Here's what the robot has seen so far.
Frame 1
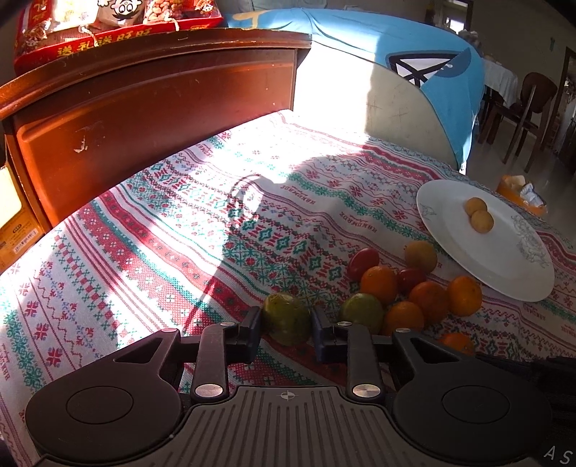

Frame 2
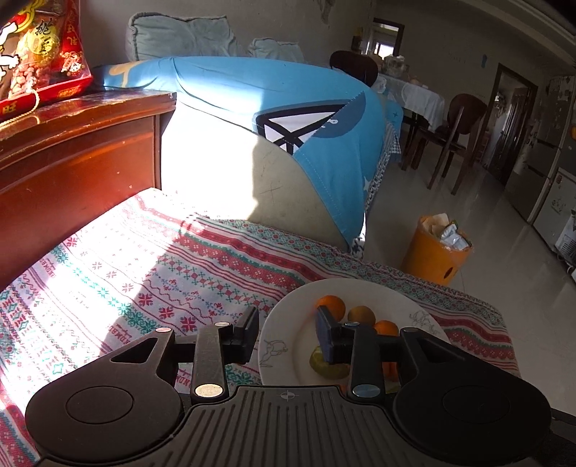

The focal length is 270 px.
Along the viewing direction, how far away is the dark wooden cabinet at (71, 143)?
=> 215 mm
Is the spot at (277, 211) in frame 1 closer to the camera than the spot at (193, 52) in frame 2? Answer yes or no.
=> yes
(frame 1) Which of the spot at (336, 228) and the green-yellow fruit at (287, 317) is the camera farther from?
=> the spot at (336, 228)
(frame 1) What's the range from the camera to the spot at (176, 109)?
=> 272 mm
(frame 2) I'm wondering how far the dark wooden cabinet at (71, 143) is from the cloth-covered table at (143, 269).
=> 177 mm
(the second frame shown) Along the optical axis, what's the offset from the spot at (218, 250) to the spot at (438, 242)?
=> 330 mm
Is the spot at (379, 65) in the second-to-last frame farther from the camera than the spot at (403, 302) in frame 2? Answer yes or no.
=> yes
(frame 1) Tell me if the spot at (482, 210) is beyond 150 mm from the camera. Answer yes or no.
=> yes
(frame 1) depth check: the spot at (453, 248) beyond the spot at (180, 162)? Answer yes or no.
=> no
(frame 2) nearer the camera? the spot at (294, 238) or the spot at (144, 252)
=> the spot at (144, 252)
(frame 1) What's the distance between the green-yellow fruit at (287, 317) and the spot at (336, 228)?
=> 128 mm
